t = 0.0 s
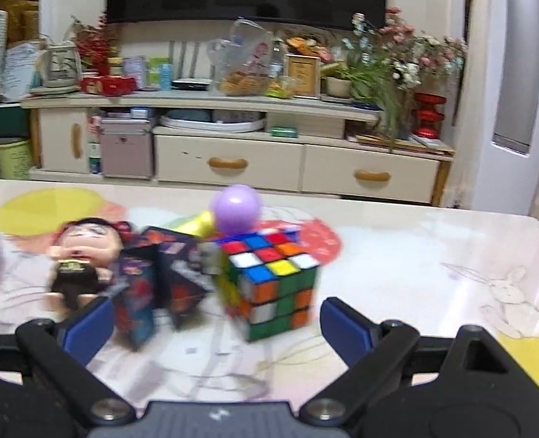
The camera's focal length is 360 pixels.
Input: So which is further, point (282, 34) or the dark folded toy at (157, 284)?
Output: Point (282, 34).
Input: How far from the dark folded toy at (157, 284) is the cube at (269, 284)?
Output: 65 mm.
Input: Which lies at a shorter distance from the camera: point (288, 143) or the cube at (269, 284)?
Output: The cube at (269, 284).
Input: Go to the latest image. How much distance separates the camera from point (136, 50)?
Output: 1261 mm.
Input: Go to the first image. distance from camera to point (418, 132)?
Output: 1305 mm.
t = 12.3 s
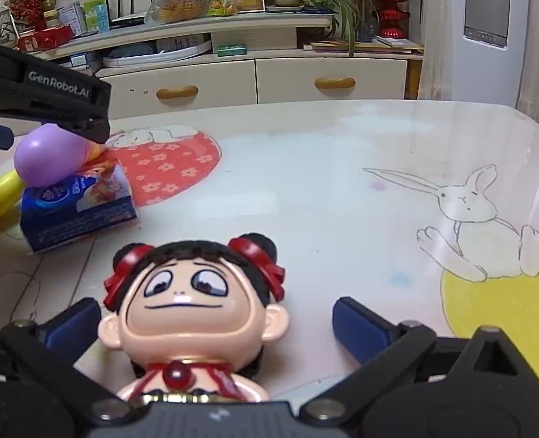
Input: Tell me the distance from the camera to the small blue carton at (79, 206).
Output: 179 mm.
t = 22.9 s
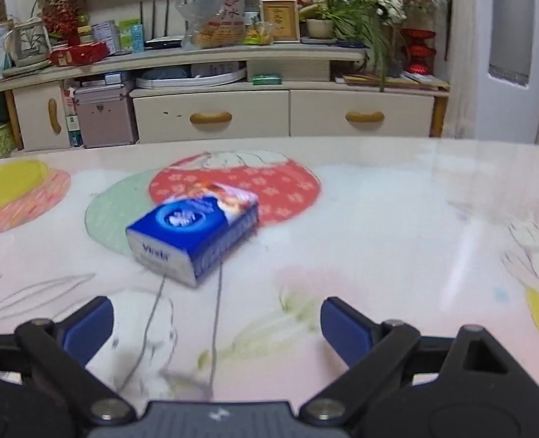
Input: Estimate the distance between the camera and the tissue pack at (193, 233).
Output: 180 mm.
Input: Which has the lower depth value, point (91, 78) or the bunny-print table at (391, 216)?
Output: The bunny-print table at (391, 216).
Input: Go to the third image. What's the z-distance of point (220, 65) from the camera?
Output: 1071 mm.
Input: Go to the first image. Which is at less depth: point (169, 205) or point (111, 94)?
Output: Point (169, 205).
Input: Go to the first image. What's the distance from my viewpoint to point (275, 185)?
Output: 1204 mm.
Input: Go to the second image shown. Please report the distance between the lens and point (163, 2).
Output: 924 mm.
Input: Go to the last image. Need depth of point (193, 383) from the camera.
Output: 134 mm.
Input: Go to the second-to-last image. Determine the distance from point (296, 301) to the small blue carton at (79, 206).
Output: 125 mm.
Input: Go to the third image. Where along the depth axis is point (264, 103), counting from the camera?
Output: 1068 mm.
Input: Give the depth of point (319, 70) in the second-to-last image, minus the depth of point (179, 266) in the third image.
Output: 856 mm.
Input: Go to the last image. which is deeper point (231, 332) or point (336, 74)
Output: Point (336, 74).
